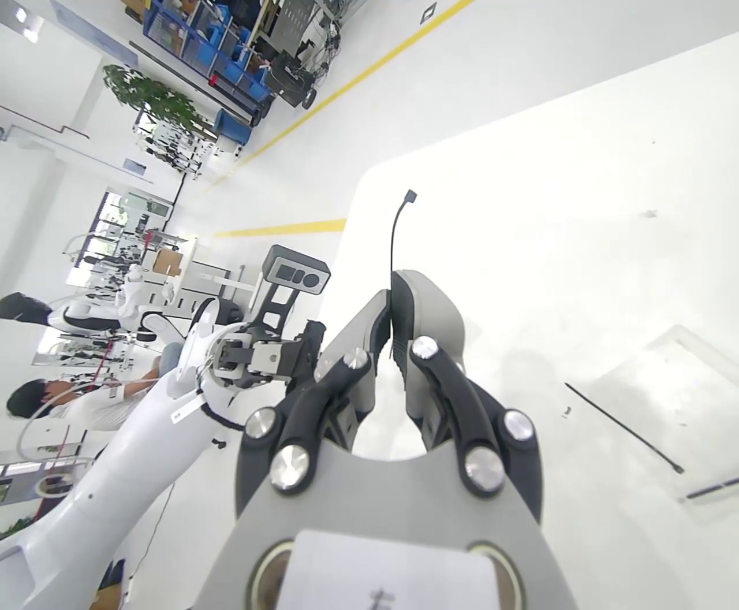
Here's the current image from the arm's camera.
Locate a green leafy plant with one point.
(143, 95)
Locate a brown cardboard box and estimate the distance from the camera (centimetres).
(168, 263), 241 cm
